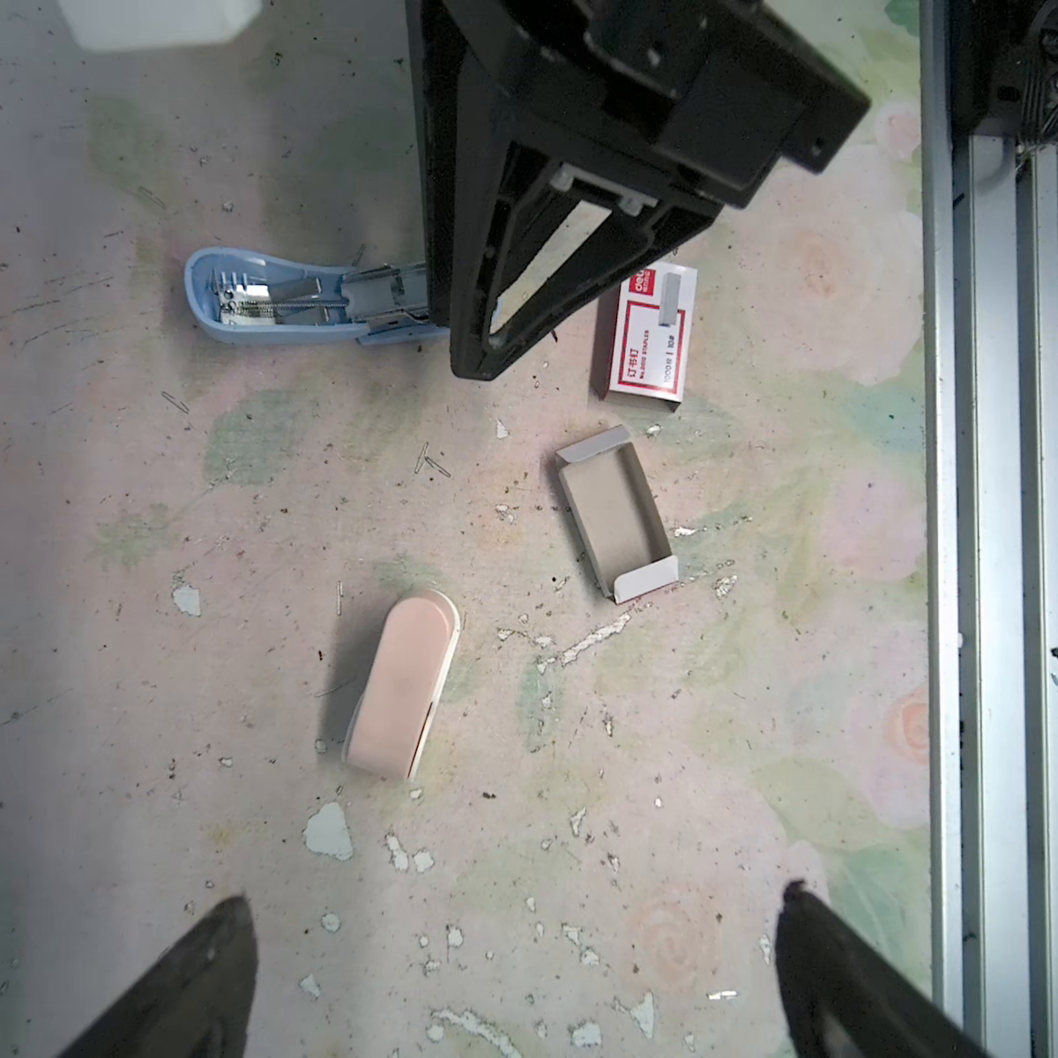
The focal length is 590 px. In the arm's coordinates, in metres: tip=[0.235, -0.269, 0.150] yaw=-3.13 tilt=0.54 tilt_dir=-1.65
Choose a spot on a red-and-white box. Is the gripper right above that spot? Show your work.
Red-and-white box: at (654, 302)
Where the gripper would land: (484, 739)
Error right in the picture ≈ 0.066 m
Error up in the picture ≈ 0.161 m
Picture right, in the arm's axes = (cos(yaw), sin(yaw)) = (cos(-3.13), sin(-3.13)) = (-1.000, -0.012)
Picture up, in the arm's axes = (-sin(yaw), cos(yaw)) = (0.012, -1.000)
Move = error right × picture right + error up × picture up = 0.066 × (-1.000, -0.012) + 0.161 × (0.012, -1.000) = (-0.064, -0.162) m
New position = tip + move = (0.235, -0.269) + (-0.064, -0.162) = (0.171, -0.431) m
Length of the move = √((-0.064)² + (-0.162)²) = 0.174 m
Lined up (within 0.02 m)? 0.174 ≥ 0.02, so no
